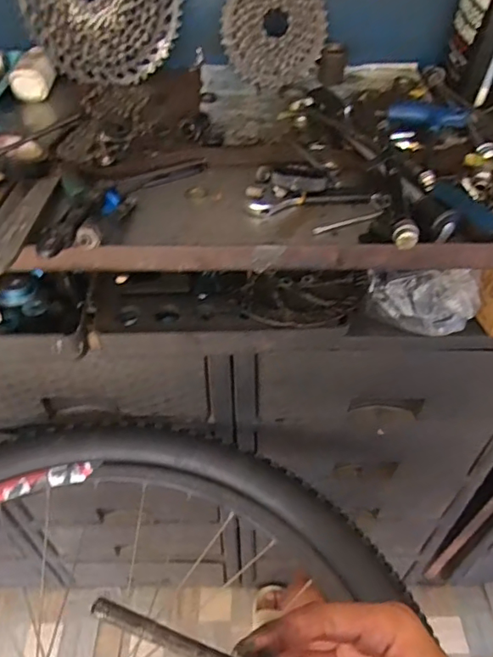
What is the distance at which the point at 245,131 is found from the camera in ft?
1.949

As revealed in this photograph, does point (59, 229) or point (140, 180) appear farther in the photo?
point (140, 180)

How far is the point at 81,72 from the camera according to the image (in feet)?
2.197

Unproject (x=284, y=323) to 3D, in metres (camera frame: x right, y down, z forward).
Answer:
(0.036, -0.004, 0.485)

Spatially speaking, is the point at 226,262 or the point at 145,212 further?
the point at 145,212

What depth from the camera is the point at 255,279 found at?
1.722ft

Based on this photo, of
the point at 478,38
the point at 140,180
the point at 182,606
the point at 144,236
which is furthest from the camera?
the point at 182,606

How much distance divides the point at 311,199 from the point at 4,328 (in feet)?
1.064

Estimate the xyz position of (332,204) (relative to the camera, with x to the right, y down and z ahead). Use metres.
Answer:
(0.082, -0.118, 0.493)

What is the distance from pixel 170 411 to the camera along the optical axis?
62.8 centimetres

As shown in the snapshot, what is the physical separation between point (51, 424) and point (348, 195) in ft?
1.448

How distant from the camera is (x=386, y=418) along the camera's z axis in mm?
651

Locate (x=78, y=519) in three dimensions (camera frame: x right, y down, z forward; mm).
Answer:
(-277, 315, 841)

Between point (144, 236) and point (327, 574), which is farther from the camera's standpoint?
point (327, 574)

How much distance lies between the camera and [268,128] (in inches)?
23.52

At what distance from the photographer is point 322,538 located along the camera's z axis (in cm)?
53.7

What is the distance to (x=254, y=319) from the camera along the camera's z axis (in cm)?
49.1

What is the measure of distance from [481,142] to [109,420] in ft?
1.729

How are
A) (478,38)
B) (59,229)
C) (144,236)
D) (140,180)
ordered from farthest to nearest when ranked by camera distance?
(478,38)
(140,180)
(144,236)
(59,229)

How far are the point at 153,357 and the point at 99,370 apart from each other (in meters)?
0.075

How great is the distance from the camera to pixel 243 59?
0.658 meters

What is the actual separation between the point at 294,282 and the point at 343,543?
10.91 inches

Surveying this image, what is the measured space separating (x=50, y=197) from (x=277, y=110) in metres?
0.302
